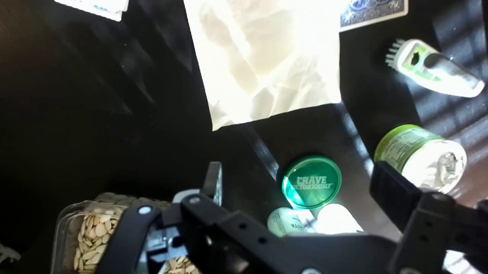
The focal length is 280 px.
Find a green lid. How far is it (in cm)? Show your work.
Location: (312, 180)
Endpoints: (287, 199), (337, 165)
Span in the image = sqrt((337 - 287)^2 + (199 - 165)^2) = 60 px
Physical span ≈ 8.5 cm
Distance = focal length * physical span / span in the image = 280 * 8.5 / 60 = 39.7 cm
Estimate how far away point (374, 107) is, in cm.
37.1
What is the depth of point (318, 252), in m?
0.087
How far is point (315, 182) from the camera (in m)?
0.398
